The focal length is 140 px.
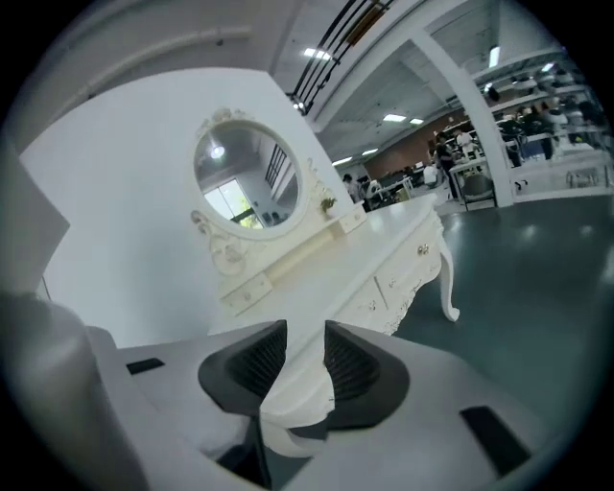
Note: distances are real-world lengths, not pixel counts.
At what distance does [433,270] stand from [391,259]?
0.817 ft

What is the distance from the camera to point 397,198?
4435 millimetres

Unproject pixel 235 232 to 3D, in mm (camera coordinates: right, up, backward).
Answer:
(-290, 62, -539)

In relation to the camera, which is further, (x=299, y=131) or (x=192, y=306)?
(x=299, y=131)

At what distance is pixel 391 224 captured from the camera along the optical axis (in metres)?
0.443

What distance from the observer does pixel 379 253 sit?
12.78 inches

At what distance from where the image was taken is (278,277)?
1.783ft

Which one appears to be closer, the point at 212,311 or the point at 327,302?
the point at 327,302

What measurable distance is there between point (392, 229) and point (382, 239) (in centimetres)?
5.7

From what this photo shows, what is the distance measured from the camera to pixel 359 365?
2.45 inches

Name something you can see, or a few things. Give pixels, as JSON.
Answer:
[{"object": "mirror", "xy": [246, 177]}]

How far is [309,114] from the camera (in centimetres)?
240.6

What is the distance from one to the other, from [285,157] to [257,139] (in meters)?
0.174

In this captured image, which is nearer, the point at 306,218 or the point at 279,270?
the point at 279,270

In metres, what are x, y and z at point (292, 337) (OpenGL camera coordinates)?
(-0.028, -0.154, -0.226)

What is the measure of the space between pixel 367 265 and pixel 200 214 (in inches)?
23.87

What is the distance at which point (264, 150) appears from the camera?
63.3 cm

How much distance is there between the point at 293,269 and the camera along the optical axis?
579 millimetres
